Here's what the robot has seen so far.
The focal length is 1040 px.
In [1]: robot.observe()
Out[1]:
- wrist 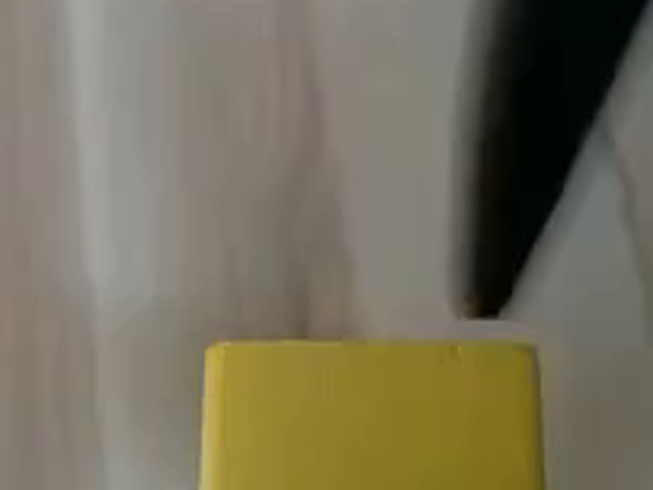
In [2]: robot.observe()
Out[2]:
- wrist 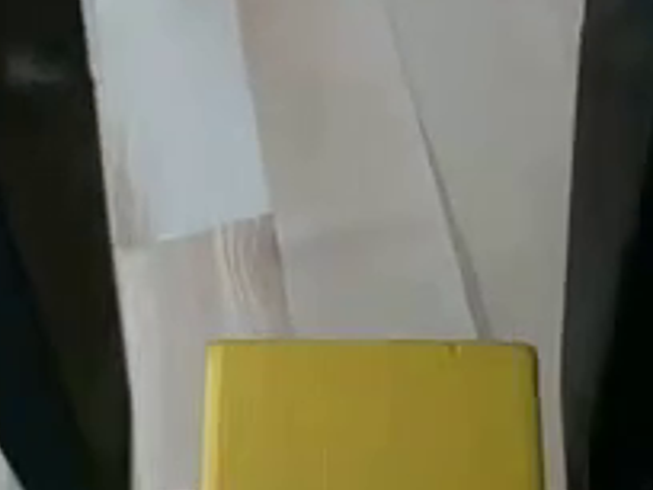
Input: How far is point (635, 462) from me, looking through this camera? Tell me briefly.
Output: Somewhere near 10 centimeters.
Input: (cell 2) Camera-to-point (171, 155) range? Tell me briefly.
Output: Roughly 30 centimeters from the viewpoint.
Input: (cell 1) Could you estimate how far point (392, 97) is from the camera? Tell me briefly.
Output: 18 centimeters.
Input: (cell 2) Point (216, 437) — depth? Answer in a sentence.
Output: It's about 9 centimeters away.
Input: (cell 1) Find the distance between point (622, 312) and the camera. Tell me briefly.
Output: Close to 16 centimeters.
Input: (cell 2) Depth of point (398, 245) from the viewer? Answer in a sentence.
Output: That's 27 centimeters.
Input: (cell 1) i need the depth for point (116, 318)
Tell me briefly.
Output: Maybe 17 centimeters.
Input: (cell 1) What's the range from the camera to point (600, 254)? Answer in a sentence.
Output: I'd estimate 17 centimeters.
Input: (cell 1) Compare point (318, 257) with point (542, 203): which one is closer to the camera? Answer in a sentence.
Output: Pretty sure it's point (542, 203).
